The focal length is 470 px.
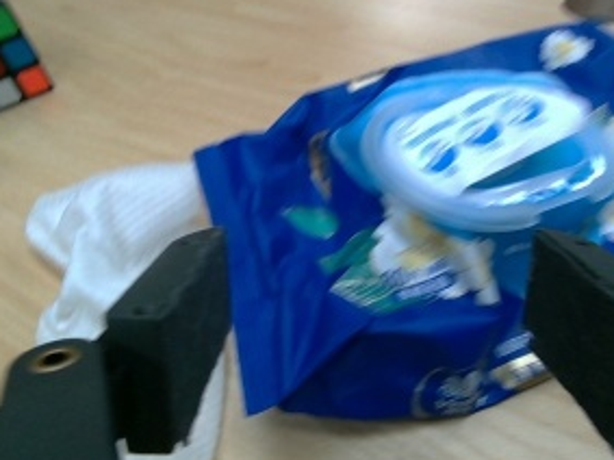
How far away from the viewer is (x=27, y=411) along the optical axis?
5.6 centimetres

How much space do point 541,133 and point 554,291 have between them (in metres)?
0.094

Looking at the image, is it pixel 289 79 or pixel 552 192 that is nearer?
pixel 552 192

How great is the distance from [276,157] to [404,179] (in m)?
0.057

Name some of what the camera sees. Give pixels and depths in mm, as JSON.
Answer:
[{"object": "crumpled white wipe", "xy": [113, 239], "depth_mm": 211}]

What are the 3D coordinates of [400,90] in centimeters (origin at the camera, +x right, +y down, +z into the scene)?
(4.0, -5.9, 19.7)

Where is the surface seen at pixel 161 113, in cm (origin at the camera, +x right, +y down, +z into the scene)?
(-8.6, -6.9, 28.7)

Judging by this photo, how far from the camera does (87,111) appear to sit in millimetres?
297

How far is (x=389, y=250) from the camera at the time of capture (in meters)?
0.157

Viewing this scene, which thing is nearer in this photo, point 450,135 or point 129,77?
point 450,135

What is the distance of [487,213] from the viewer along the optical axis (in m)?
0.151

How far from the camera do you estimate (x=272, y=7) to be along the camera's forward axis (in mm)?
368

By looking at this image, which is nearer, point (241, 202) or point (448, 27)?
point (241, 202)

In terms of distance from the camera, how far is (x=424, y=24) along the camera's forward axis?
32.5 cm

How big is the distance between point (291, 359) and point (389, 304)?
0.034 metres

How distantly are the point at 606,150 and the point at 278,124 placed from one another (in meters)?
0.130

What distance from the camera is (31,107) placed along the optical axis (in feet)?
1.009

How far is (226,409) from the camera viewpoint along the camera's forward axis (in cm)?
16.4
